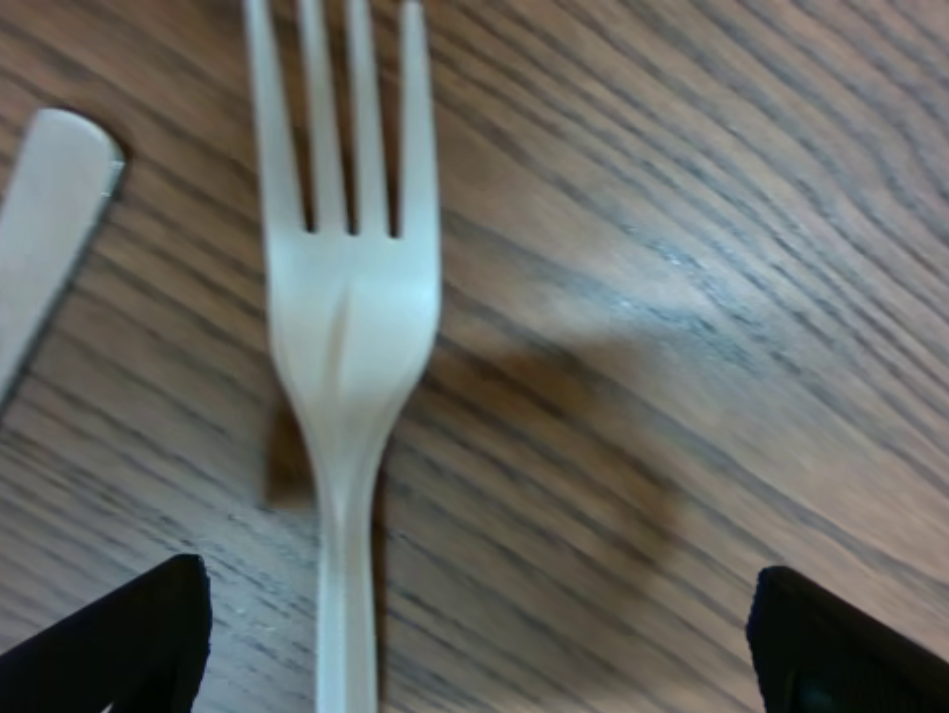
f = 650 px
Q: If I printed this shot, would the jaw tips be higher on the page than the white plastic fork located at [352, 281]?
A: no
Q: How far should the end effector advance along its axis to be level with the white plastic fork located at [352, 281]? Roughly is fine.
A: about 3 centimetres
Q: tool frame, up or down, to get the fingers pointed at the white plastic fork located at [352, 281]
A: up
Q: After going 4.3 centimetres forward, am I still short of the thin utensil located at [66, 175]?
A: no
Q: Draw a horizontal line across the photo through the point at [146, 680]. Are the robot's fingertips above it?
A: yes
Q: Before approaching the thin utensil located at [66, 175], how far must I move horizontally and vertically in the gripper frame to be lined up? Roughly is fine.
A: left 6 centimetres, then up 5 centimetres
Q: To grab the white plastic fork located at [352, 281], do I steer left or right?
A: left
